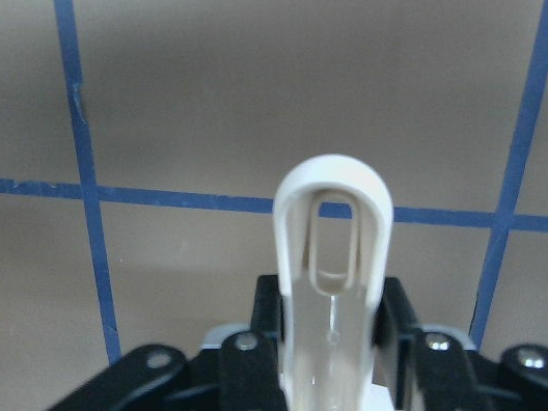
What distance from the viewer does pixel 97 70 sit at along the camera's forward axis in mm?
262

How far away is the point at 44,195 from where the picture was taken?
29.5cm

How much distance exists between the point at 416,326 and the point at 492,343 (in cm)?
20.8

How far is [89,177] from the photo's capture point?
0.941 ft

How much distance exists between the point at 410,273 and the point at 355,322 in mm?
141

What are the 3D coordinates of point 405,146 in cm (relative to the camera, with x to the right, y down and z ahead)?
(7.1, -3.2, 25.6)

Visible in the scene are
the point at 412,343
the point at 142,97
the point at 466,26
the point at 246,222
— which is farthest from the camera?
the point at 246,222

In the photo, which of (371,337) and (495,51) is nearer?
(371,337)

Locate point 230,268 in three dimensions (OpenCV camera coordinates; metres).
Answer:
(-0.026, 0.039, 0.297)

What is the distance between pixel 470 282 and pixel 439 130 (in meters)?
0.09

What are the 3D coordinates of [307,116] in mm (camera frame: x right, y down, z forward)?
(18, -48, 257)

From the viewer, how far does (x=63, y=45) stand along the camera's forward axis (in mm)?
259

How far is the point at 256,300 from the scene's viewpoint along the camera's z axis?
0.14m

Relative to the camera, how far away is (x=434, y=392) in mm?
87

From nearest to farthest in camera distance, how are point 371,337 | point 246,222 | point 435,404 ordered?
point 435,404, point 371,337, point 246,222

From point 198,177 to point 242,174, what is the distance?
2.6cm

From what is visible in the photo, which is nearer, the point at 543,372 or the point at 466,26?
the point at 543,372

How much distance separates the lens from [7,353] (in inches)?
13.61

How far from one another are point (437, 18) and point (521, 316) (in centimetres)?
18.0

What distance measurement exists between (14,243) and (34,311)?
0.05 meters

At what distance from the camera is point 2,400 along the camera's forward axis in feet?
1.19

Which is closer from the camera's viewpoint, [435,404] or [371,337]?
[435,404]

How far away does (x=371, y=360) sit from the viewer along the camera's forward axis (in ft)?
0.50
